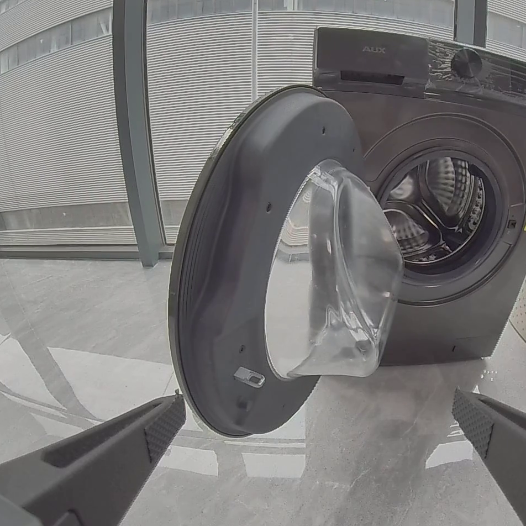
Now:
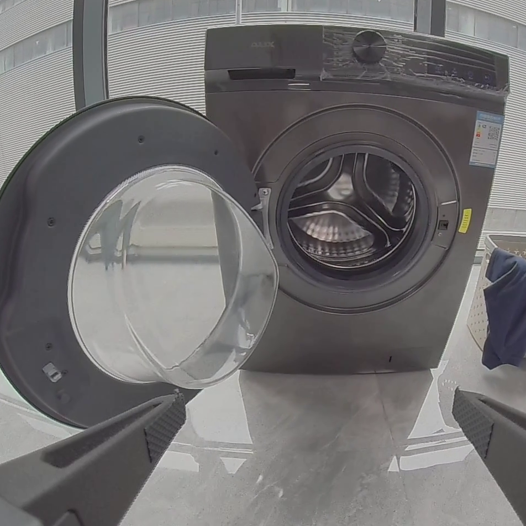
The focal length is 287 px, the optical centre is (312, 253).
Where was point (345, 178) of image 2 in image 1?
[408, 178]
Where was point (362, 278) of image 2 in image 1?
[432, 273]
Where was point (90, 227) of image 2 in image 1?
[289, 216]
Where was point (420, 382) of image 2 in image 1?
[476, 369]
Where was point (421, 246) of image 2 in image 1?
[492, 243]
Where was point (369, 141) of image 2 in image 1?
[459, 147]
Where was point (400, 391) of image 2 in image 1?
[461, 378]
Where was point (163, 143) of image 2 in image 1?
[332, 137]
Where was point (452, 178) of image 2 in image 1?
[523, 183]
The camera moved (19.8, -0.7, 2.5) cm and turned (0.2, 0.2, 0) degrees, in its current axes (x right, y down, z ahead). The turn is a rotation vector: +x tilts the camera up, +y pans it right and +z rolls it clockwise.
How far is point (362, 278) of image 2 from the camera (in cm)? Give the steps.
In image 1: (432, 273)
Lens distortion: too large to triangulate
Depth ~ 66.5 cm
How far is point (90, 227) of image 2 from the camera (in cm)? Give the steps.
In image 1: (289, 216)
Lens distortion: too large to triangulate
Depth ~ 24.2 cm
